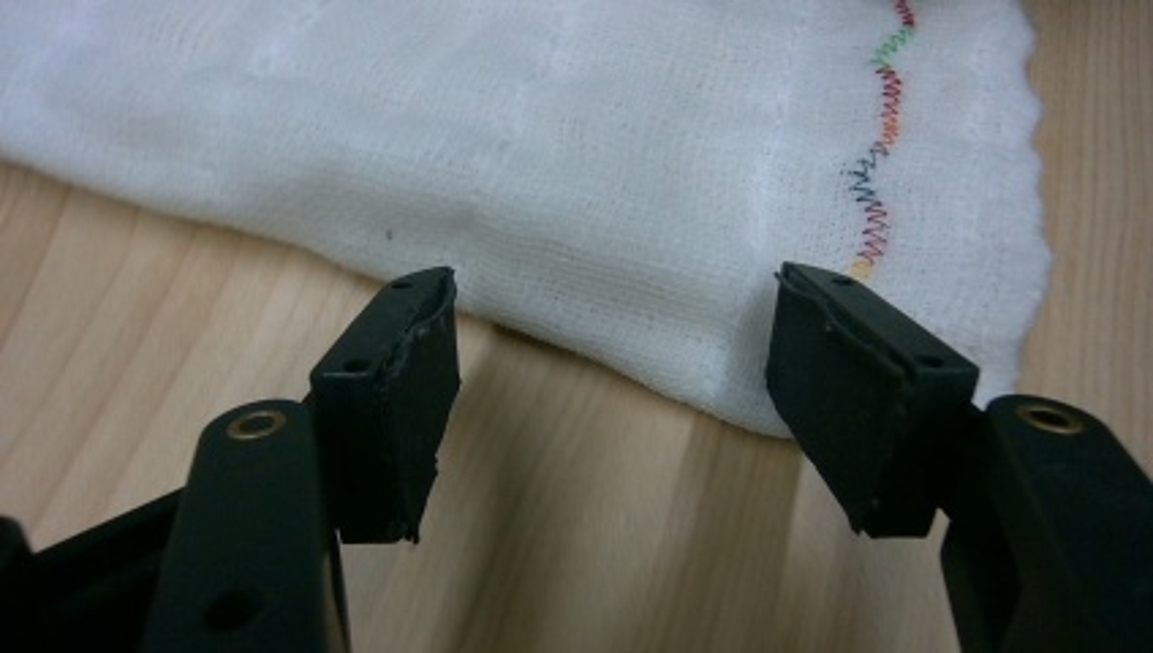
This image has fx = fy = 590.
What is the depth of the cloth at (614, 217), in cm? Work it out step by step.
Actual span: about 17.1 cm
Endpoints: (194, 217), (1040, 217)
Apparent span = 1040 - 194 = 846 px
Depth = focal length * actual span / apparent span = 590 * 17.1 / 846 = 11.9 cm
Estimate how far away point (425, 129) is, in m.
0.12
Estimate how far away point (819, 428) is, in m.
0.08
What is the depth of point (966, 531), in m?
0.07
